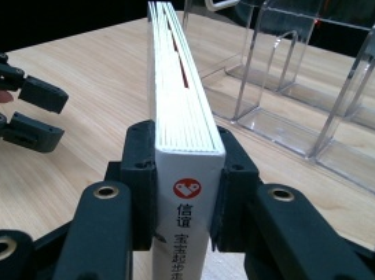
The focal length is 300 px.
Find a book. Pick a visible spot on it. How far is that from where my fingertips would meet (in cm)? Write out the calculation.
Where the fingertips would meet: at (175, 154), depth ≈ 11.2 cm
Book: at (184, 117), depth ≈ 8.8 cm
Forward = object depth − fingertip depth = 8.8 − 11.2 = -2.4 cm
Right of the fingertips ≈ 0.1 cm
Down from the fingertips ≈ -1.2 cm
Straight-line distance = √(forward² + right² + down²) = √((-2.4)² + 0.1² + (-1.2)²) = 2.7 cm
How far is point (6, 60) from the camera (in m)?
0.261
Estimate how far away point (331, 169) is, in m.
0.258
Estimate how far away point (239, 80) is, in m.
0.397
